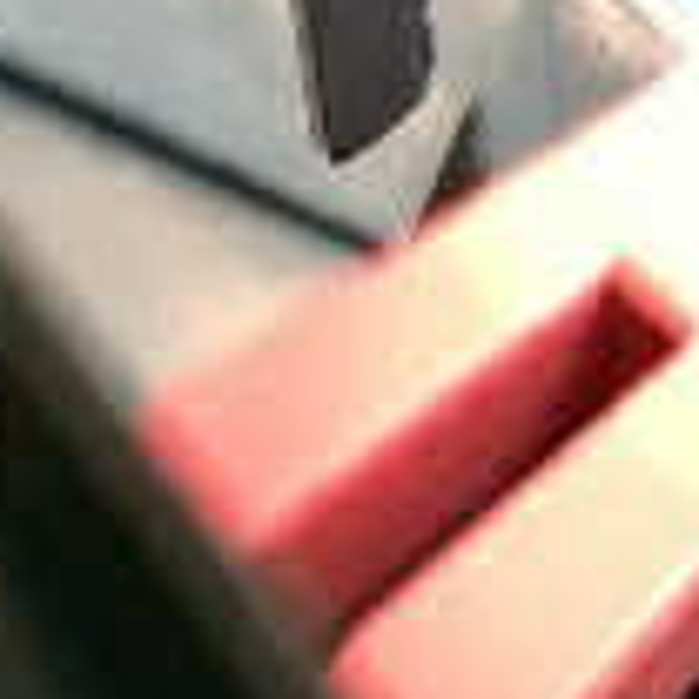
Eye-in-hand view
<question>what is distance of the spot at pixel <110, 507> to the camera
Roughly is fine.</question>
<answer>12 centimeters</answer>
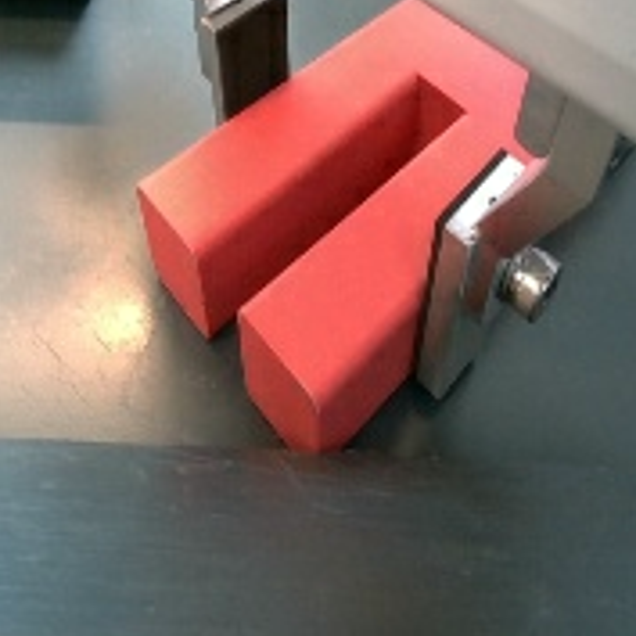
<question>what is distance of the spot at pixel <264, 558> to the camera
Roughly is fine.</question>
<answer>8 centimeters</answer>
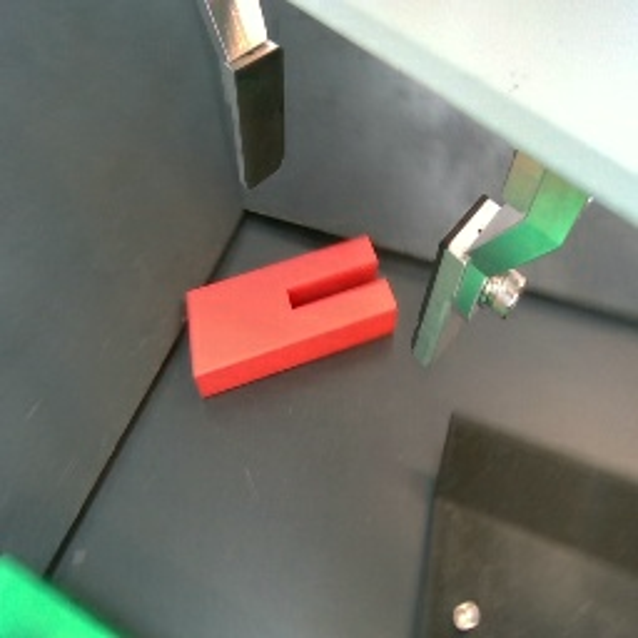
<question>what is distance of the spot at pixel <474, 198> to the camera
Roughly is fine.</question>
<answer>31 centimeters</answer>
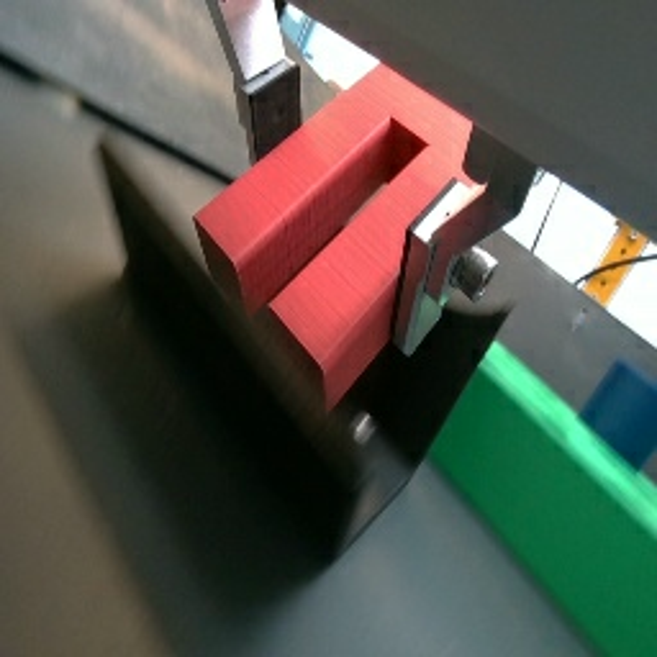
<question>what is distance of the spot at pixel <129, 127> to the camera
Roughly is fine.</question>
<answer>31 centimeters</answer>
